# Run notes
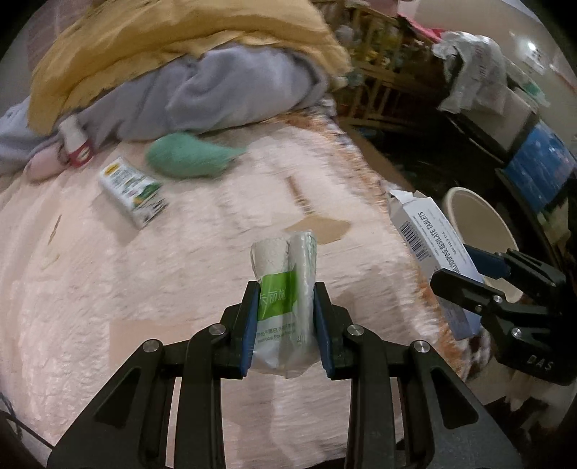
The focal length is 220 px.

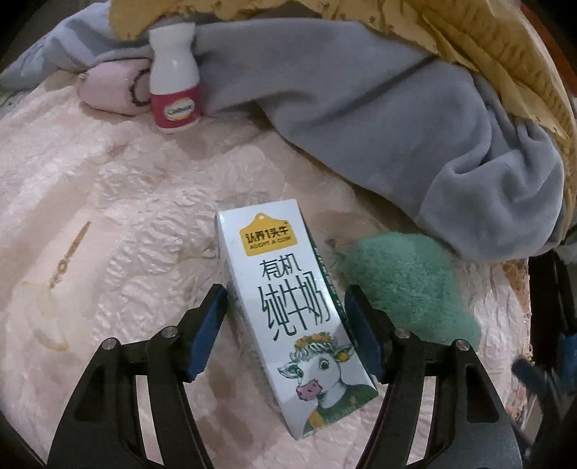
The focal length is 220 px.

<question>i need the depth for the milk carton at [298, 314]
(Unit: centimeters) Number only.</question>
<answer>9.0</answer>
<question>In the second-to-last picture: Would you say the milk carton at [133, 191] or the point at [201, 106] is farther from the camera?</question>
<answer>point at [201, 106]</answer>
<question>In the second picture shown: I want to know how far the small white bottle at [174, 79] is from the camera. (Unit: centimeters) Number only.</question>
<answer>14.0</answer>
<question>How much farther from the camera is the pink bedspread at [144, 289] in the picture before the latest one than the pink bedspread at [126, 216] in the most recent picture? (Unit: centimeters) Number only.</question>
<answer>5.6</answer>
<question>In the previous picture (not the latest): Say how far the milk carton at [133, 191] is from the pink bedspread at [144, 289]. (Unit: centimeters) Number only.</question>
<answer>11.3</answer>
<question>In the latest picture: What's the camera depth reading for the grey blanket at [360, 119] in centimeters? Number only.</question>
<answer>12.7</answer>
